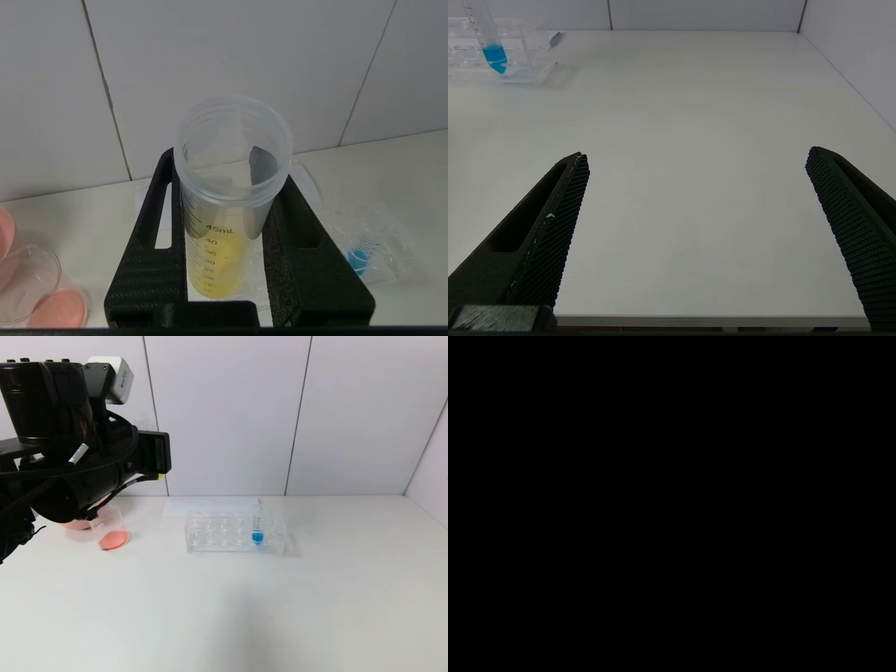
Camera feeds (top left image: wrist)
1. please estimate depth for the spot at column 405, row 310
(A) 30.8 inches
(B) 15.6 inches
B
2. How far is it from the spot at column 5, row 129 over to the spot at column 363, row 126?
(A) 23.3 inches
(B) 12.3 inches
A
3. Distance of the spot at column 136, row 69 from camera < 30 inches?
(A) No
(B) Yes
B
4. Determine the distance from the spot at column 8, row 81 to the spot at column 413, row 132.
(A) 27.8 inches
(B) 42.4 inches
A
